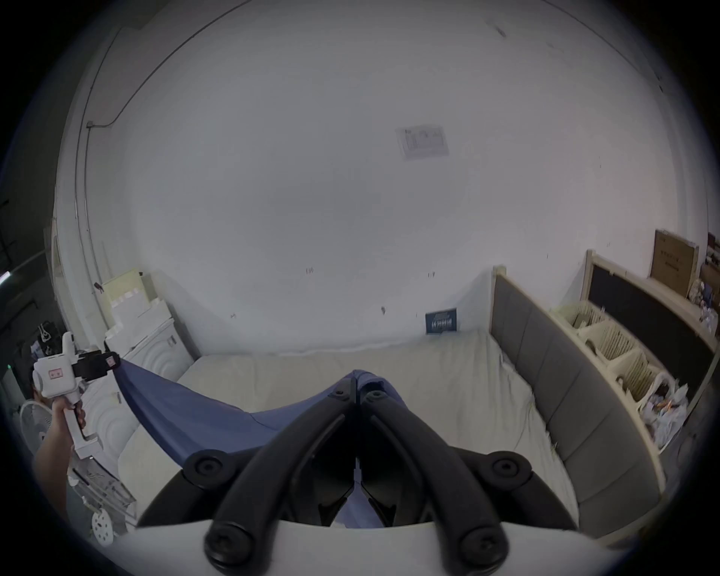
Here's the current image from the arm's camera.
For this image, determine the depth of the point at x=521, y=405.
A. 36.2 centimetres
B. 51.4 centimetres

B

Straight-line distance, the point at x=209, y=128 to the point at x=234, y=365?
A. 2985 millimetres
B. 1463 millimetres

B

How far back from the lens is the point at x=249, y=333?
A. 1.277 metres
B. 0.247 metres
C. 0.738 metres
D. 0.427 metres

A

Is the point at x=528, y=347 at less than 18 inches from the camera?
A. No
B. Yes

A

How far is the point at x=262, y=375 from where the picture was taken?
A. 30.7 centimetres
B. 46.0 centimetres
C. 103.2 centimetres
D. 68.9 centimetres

C

